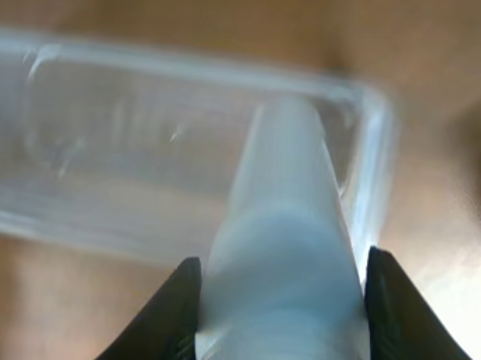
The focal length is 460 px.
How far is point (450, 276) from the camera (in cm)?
37.6
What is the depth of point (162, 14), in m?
0.379
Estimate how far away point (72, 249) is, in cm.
42.7
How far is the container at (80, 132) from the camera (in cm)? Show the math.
Physical span: about 19.1 cm
Edge pixels: (131, 257), (162, 51)
Span in pixels = sqrt((162 - 131)^2 + (257 - 51)^2) = 208 px
Distance = focal length * physical span / span in pixels = 460 * 19.1 / 208 = 42.2 cm
